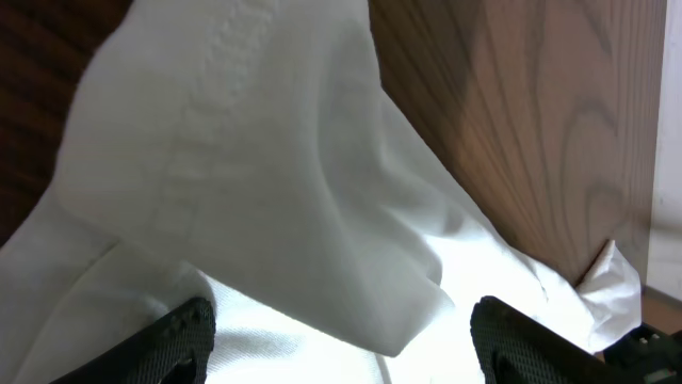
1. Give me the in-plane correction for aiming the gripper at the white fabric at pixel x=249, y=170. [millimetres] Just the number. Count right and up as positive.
[-22, 39]
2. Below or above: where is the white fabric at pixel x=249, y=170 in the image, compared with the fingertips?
above
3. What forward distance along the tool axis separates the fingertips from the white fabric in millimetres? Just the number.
9
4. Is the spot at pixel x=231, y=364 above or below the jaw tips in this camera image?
below
